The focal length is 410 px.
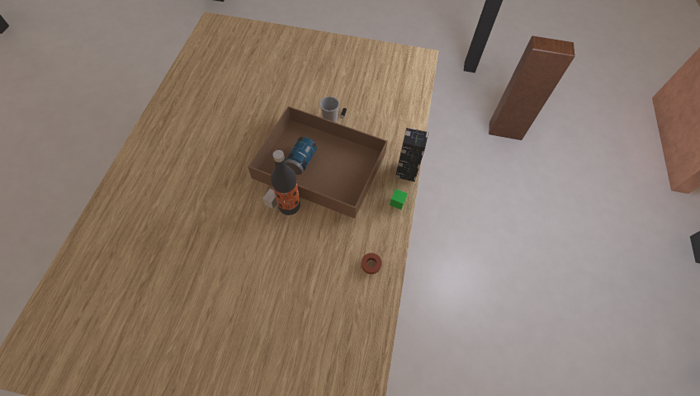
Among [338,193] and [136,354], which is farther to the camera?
[338,193]

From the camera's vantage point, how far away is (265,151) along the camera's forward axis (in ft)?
4.854

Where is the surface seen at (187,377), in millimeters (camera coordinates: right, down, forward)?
(-451, 499, 1137)

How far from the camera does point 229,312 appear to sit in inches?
48.35

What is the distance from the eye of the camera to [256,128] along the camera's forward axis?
1.575m

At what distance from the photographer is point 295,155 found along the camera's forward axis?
55.91 inches

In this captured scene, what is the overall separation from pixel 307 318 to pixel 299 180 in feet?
1.597

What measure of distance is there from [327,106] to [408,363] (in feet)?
4.200

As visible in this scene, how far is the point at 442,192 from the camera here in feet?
8.093

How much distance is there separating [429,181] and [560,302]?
3.153 ft

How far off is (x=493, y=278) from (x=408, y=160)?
1.160 meters

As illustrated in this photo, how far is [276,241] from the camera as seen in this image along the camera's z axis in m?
1.345

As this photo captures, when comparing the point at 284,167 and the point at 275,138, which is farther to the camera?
the point at 275,138

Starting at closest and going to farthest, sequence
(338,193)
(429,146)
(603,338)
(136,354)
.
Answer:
1. (136,354)
2. (338,193)
3. (603,338)
4. (429,146)

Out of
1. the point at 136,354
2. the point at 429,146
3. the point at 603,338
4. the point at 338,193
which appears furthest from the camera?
the point at 429,146

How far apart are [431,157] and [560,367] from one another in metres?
1.342

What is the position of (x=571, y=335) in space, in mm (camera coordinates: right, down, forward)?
(1121, 695, 2071)

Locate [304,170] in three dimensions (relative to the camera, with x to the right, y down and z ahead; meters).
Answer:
(-0.163, -0.098, 1.455)

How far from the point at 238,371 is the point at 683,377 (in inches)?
84.19

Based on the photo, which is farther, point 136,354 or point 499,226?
point 499,226

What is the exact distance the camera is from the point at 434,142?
8.704 feet

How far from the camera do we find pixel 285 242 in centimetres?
134.5

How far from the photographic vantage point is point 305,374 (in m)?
1.148
